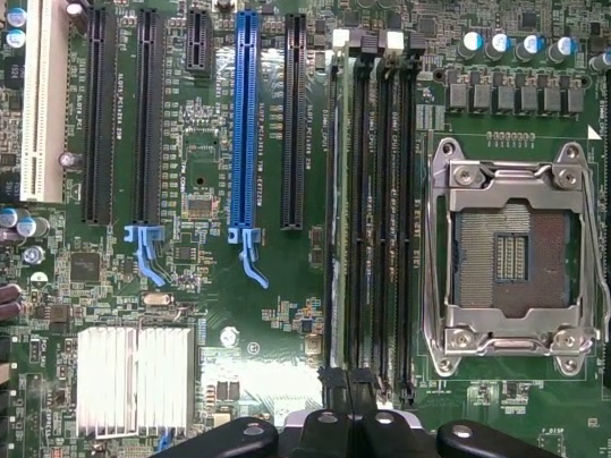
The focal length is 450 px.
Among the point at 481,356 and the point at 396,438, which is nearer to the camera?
the point at 396,438

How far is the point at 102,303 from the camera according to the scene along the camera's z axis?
193mm

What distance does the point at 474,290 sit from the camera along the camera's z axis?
0.625ft

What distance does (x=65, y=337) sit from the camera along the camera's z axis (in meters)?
0.194

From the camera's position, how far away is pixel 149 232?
0.183 meters

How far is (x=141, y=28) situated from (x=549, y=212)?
19.2cm

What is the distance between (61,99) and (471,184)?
17.7 cm

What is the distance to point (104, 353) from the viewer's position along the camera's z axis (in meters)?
0.185

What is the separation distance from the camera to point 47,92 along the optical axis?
0.180m

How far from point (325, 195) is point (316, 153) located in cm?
1.9

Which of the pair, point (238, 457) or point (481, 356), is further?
point (481, 356)

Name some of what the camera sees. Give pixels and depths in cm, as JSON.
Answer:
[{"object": "blue slot strip", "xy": [246, 121], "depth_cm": 18.8}, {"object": "metal CPU socket", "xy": [514, 252], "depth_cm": 19.1}]

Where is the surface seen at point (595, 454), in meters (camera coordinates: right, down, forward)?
(0.129, 0.100, 0.194)

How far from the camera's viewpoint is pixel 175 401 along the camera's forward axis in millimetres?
185

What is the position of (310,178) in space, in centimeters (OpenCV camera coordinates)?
(0.2, -2.2, 19.3)

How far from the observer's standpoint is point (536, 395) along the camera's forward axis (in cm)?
19.4

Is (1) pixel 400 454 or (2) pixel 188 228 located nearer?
(1) pixel 400 454

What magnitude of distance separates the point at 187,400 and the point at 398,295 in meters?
0.098
